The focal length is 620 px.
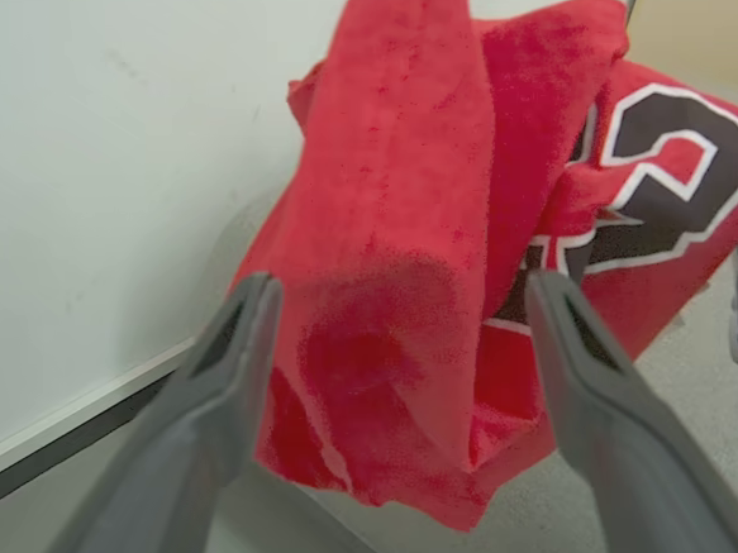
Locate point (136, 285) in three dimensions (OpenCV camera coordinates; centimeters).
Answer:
(-25.7, 0.9, 68.8)

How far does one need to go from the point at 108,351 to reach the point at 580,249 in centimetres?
64.5

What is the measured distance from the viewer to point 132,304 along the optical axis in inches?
27.34

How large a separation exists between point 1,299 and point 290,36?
0.405m

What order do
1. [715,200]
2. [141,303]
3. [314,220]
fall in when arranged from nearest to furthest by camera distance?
[314,220] < [715,200] < [141,303]

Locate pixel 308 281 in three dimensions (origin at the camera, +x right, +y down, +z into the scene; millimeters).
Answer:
(-13, 1, 129)

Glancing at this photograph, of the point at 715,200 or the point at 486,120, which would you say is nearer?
the point at 486,120

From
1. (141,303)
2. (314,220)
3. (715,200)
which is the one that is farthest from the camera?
(141,303)

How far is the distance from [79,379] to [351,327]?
634 mm

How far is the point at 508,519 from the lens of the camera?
0.440m

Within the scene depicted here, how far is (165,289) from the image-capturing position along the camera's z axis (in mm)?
725

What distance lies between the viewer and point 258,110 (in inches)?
28.04

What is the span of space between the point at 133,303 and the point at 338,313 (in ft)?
2.031

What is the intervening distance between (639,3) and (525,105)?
4.845 ft

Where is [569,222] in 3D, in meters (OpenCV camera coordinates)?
(0.053, -0.015, 0.162)

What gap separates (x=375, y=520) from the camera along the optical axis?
53.9 centimetres

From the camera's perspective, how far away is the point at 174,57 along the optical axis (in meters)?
0.592

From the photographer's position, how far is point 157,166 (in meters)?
0.636

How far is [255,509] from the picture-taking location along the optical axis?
70.1 centimetres

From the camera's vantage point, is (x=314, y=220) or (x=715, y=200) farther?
(x=715, y=200)

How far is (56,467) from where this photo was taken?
71.1cm

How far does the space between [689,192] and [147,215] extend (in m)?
0.594

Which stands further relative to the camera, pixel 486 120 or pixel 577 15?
pixel 577 15
